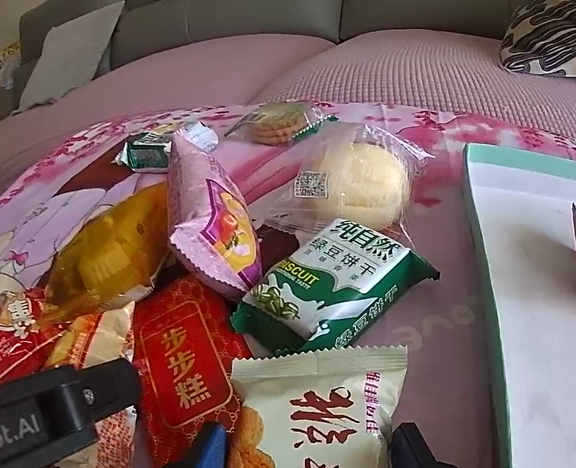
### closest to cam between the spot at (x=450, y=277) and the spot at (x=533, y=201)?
The spot at (x=450, y=277)

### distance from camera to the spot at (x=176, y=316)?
Around 16.9cm

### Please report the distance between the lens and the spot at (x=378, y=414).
Around 9.9cm

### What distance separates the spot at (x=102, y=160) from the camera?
Around 34.3cm

